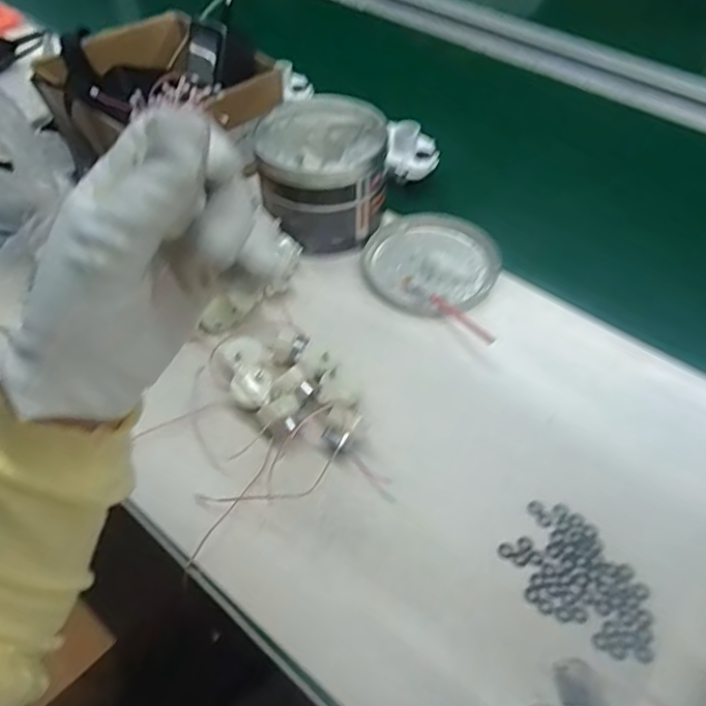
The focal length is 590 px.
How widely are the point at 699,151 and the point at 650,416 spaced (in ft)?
1.670

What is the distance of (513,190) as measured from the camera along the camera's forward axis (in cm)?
93.9

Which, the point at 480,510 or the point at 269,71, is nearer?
the point at 480,510

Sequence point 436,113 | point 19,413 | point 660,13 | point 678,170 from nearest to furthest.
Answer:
point 19,413, point 678,170, point 436,113, point 660,13

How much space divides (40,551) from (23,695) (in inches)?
3.88

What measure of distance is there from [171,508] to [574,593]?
0.929 ft

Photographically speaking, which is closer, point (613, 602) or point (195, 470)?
point (613, 602)

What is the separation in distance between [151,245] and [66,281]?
0.113 ft

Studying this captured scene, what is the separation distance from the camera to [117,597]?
0.595 m

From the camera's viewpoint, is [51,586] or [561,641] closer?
[51,586]

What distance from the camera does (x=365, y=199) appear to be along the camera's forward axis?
0.558 metres

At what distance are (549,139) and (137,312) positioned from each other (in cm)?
82.4

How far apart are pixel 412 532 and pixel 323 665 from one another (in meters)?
0.103

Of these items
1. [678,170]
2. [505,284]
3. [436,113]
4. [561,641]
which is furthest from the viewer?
[436,113]

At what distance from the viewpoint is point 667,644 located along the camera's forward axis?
0.365 meters

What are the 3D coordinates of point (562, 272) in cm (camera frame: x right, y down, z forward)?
(33.1, -12.7, 93.1)

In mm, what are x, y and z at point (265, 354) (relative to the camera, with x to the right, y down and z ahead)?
(-72, 1, 488)

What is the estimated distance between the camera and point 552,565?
0.400 meters

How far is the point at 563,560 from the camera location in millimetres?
403

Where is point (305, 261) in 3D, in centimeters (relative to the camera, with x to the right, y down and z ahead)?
(-4.7, -9.1, 58.5)

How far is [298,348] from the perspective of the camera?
1.616 ft

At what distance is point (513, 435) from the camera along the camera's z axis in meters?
0.465

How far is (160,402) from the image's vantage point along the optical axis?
0.486 m
